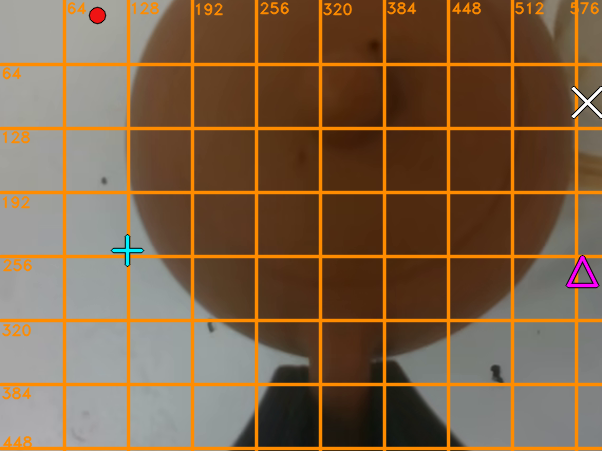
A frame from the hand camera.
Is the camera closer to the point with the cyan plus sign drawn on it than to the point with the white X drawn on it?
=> No.
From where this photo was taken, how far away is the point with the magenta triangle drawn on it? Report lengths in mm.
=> Approximately 199 mm.
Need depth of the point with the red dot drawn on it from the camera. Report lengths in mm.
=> Approximately 228 mm.
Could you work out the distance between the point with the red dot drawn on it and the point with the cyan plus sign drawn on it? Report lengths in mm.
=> Approximately 84 mm.
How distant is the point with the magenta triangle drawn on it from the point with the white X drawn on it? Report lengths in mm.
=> Approximately 52 mm.
